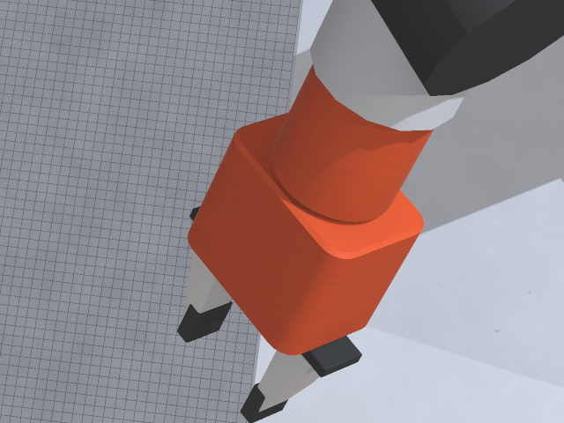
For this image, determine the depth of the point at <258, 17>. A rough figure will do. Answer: 2.2 meters.
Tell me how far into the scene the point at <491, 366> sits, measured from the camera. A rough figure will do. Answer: 1.2 meters.
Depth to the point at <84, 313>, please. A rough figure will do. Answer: 2.1 meters.
